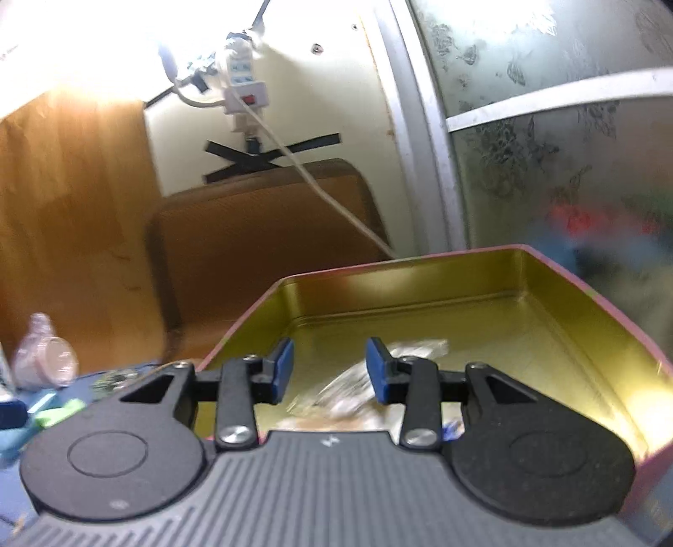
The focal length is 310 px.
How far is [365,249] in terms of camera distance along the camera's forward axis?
445 millimetres

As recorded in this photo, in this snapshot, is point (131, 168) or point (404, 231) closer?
point (131, 168)

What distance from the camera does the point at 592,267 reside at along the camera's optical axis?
0.805 feet

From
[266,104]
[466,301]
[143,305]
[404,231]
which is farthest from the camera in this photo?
[404,231]

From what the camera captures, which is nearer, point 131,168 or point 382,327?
point 382,327

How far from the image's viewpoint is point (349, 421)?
188 millimetres

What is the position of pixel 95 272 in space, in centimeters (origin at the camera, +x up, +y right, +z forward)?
(-0.1, -39.0, 41.6)

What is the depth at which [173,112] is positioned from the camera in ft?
1.309

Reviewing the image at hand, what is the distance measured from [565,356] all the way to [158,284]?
1.711 ft

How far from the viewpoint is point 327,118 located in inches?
18.18

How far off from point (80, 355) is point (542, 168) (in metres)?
0.739

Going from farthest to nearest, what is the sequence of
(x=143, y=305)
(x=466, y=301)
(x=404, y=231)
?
(x=404, y=231) > (x=143, y=305) > (x=466, y=301)

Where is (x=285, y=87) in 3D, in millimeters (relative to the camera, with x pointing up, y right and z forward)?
(293, -71, 436)

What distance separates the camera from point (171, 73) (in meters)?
0.319

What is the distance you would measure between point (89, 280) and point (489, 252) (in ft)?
1.938

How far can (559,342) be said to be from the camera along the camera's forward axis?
21.7cm

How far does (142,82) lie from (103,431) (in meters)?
0.533

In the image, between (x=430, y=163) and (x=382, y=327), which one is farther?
(x=430, y=163)

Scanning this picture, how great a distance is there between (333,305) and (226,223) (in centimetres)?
19.1

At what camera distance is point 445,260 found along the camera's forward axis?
0.328m

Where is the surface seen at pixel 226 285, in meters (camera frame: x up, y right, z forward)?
(-0.020, -0.147, 0.429)

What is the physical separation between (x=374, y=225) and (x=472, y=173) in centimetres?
16.7

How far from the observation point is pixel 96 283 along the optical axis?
42.0 centimetres
